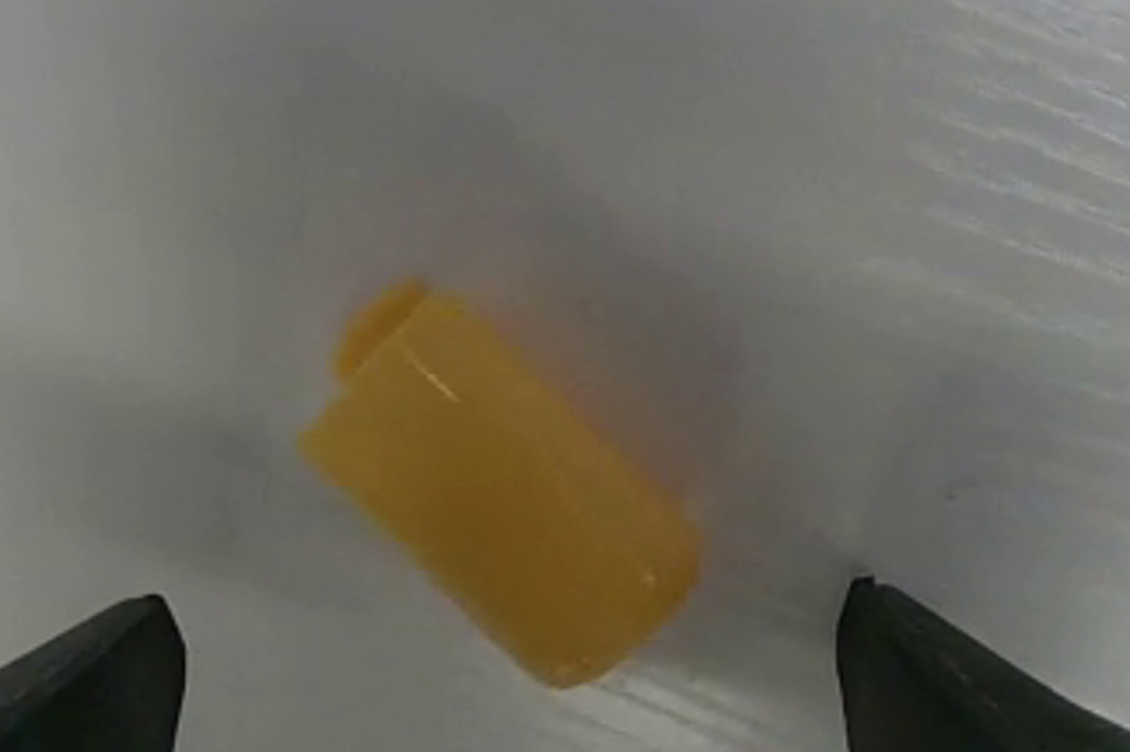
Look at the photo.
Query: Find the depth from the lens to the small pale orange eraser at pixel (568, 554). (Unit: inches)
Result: roughly 5.6 inches
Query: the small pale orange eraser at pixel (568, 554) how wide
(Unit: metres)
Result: roughly 0.022 metres
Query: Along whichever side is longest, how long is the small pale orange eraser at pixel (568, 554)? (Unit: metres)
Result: roughly 0.047 metres
